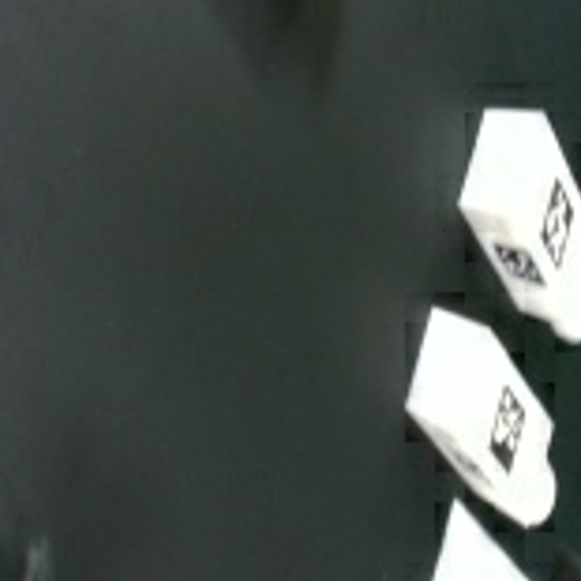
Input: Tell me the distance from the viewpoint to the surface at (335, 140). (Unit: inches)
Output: 9.5
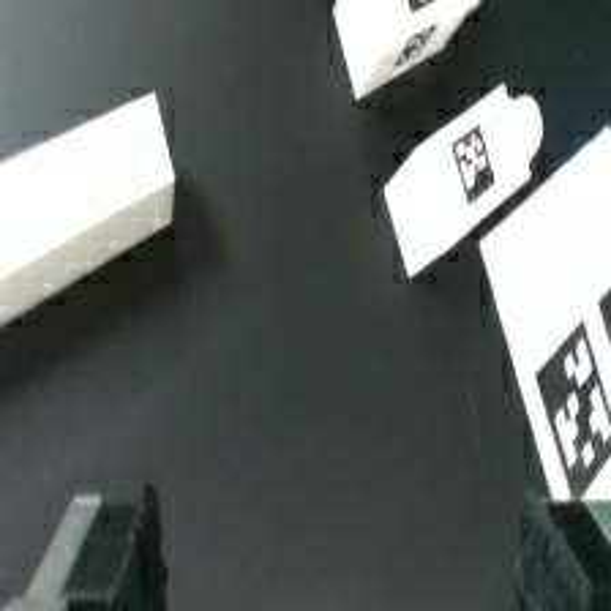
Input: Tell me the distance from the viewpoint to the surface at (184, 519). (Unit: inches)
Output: 7.0
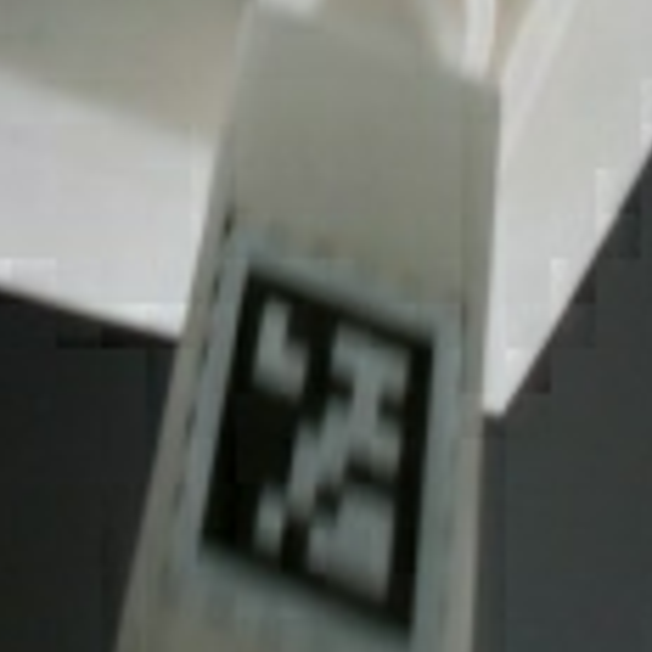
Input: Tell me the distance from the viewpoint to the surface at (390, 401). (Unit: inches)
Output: 3.7
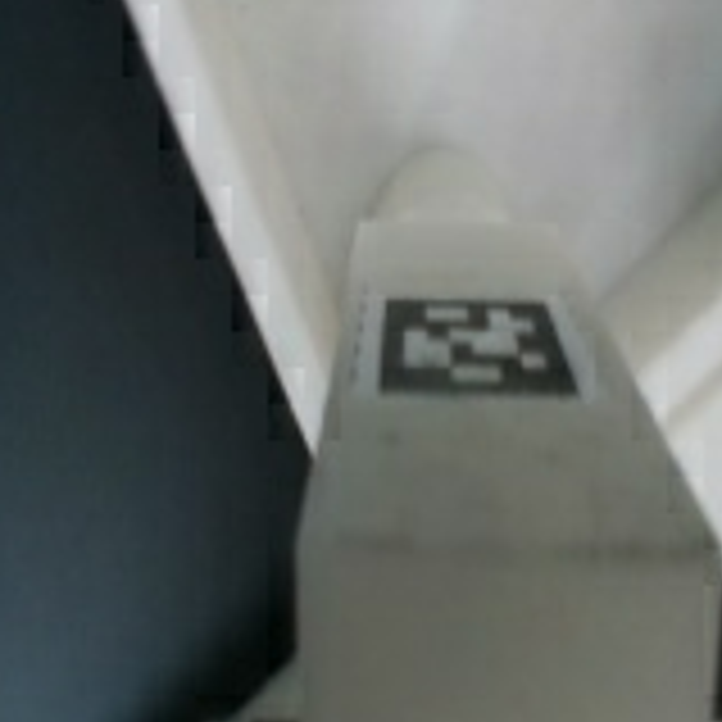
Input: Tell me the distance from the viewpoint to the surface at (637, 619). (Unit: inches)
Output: 2.4
